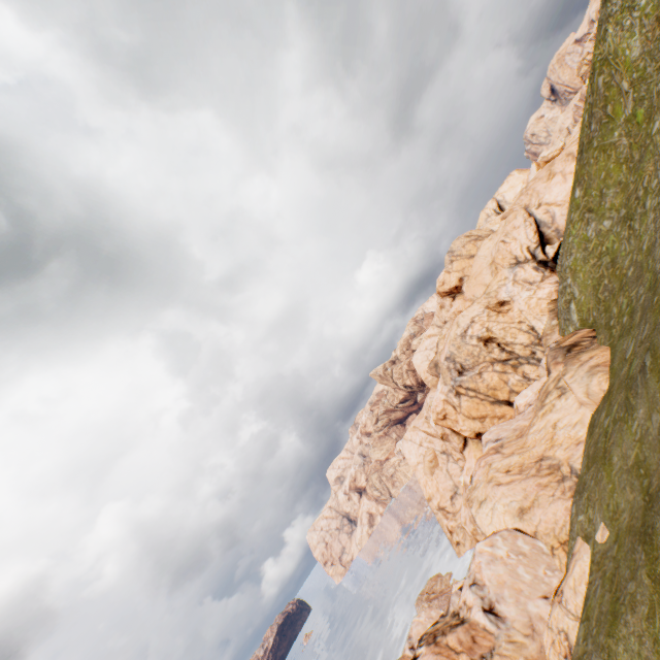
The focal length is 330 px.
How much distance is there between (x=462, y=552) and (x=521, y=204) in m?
61.7

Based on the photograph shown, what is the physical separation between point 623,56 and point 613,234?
1464 centimetres

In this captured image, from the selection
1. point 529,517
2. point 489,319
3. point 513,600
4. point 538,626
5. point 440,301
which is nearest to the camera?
point 538,626

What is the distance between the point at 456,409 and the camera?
52.6 meters

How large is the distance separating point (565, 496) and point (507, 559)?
5744 millimetres

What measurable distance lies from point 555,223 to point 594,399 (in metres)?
32.4

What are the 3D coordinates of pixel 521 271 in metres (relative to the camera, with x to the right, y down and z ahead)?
(28.46, -8.67, 49.09)

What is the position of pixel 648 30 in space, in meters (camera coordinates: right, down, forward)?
(24.39, -22.96, 25.30)

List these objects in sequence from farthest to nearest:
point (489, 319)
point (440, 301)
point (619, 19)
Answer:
point (440, 301), point (489, 319), point (619, 19)

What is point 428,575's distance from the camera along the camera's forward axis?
70.2 m

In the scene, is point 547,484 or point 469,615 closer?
point 469,615

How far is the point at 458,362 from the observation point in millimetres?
51469

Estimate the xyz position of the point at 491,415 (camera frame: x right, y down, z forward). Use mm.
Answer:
(23857, 12576, 48781)

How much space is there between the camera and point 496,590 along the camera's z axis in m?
19.2

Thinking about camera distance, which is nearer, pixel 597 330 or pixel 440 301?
pixel 597 330

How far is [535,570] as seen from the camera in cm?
1970

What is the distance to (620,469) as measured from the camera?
15484mm

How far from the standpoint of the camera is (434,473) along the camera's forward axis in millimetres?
72562

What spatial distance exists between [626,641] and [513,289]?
45221 mm

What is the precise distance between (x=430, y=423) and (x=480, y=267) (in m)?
30.4

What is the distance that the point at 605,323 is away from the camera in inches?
1083

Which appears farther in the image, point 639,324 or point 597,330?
point 597,330

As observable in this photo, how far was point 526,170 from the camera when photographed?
74.7 m
